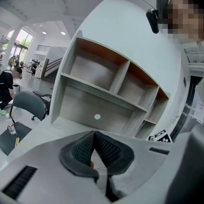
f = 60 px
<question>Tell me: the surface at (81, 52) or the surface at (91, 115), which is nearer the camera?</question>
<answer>That's the surface at (81, 52).</answer>
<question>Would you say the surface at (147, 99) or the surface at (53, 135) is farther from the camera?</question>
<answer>The surface at (147, 99), by depth.</answer>
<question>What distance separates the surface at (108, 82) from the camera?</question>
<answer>44.1 centimeters.</answer>
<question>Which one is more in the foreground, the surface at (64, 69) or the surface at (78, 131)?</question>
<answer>I'd say the surface at (64, 69).</answer>
